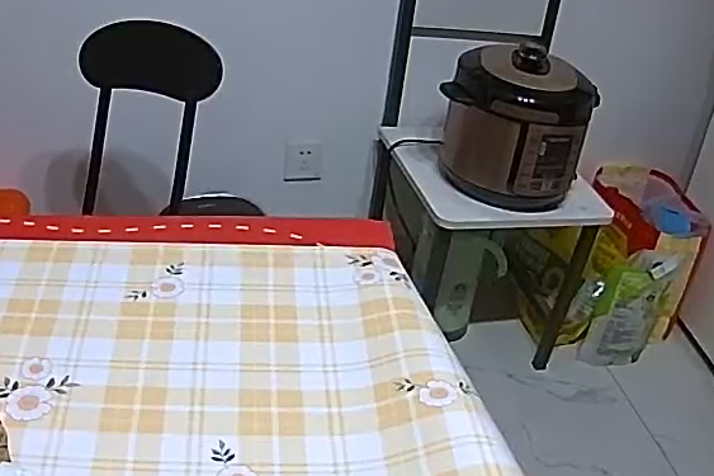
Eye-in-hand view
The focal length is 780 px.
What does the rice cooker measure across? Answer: I'd put it at 0.25m.
